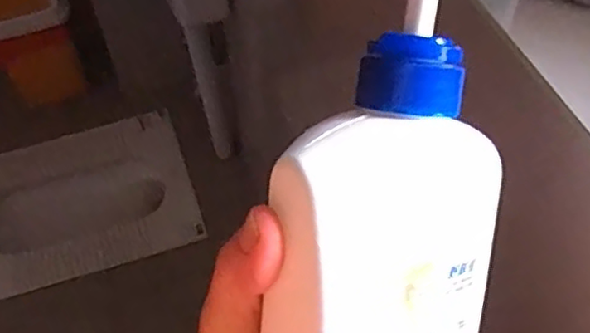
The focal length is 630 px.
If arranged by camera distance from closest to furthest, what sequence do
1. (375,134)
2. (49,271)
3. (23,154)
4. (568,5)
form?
(375,134) < (568,5) < (49,271) < (23,154)

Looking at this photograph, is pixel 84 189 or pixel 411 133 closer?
pixel 411 133

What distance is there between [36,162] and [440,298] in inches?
61.78

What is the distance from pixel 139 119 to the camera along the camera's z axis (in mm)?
1699

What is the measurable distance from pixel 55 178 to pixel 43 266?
9.43 inches

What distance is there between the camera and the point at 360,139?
8.06 inches

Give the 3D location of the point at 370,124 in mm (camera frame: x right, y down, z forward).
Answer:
(25, -13, 208)

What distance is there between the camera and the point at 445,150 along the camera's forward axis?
21.8 centimetres

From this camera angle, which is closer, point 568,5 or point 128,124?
point 568,5

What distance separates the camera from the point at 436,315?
21.6 centimetres

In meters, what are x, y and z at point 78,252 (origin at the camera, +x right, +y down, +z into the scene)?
(-0.520, 0.207, 1.497)

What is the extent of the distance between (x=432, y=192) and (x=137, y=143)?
152.7 centimetres

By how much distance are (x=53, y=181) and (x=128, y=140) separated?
21.9 centimetres

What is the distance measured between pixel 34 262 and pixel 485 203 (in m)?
1.441

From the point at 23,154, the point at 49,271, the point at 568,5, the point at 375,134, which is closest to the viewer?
the point at 375,134

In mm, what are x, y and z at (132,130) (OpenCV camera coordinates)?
(-437, -96, 1703)

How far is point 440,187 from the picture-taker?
217 mm

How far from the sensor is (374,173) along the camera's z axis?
20.6cm

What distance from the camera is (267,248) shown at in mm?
197

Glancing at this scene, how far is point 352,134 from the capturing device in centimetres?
20.4

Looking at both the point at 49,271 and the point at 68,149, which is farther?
the point at 68,149

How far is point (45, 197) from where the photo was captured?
5.163 ft
